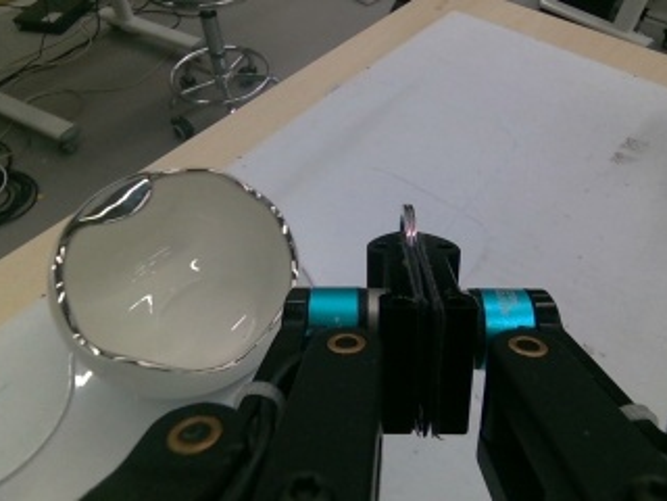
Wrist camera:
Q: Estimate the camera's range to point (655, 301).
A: 33.3 cm.
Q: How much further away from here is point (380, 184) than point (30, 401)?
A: 11.3 cm.
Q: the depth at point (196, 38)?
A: 176.0 cm.
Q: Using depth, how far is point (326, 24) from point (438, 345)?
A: 204.7 cm.
